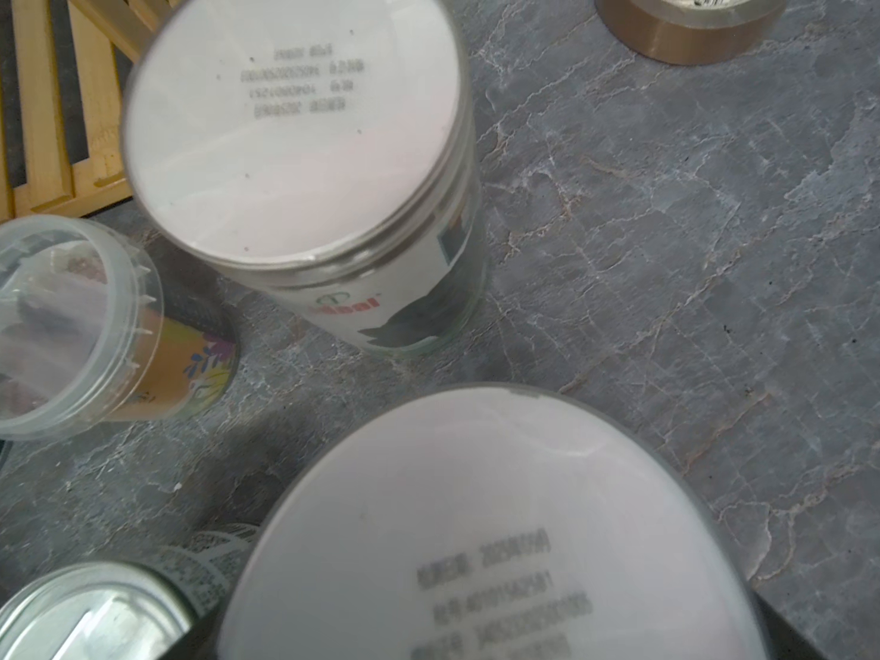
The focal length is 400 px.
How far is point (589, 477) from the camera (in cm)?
7.1
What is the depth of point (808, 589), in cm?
15.4
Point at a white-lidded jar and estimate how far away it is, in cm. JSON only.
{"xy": [299, 130], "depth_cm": 9.5}
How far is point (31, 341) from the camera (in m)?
0.132
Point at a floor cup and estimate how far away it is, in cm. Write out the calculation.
Location: (61, 338)
Edges: (79, 219), (79, 432)
Size in pixels = 432 - 219 = 213 px
Physical size ~ 6.5 cm
Depth = focal length * physical size / size in pixels = 400 * 6.5 / 213 = 12.2 cm
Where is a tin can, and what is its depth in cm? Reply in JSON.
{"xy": [84, 629], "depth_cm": 10.9}
